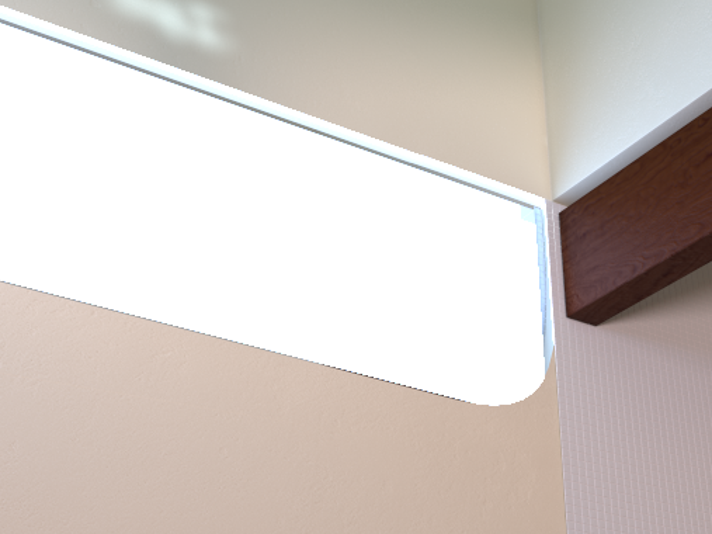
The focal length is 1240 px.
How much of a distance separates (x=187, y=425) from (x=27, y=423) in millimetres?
289

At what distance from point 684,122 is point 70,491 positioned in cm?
154

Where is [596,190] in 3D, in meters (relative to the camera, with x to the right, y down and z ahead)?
(0.55, -0.17, 2.88)

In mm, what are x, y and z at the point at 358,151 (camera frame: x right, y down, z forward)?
(6, -255, 2791)

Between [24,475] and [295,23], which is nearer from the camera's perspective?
[24,475]

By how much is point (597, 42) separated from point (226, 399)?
140 cm

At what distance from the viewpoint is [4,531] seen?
191 cm

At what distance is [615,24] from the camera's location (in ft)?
9.94

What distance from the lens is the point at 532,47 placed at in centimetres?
329

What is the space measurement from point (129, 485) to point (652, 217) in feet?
4.16

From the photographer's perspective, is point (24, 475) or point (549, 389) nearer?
point (24, 475)

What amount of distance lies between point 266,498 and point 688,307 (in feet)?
4.44

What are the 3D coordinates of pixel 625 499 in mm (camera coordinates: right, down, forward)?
(577, 497, 2640)

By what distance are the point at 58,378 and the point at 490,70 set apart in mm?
1503

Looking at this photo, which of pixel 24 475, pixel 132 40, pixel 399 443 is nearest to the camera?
pixel 24 475

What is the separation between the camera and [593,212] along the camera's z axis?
2.86 m

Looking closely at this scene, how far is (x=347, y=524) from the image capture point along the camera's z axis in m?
2.25

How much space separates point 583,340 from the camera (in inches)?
111

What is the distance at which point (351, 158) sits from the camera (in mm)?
2814

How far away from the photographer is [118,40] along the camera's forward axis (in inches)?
101

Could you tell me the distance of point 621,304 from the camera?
9.05 ft

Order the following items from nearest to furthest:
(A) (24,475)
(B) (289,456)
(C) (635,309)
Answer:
(A) (24,475), (B) (289,456), (C) (635,309)

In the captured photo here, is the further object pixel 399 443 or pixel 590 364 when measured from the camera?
pixel 590 364
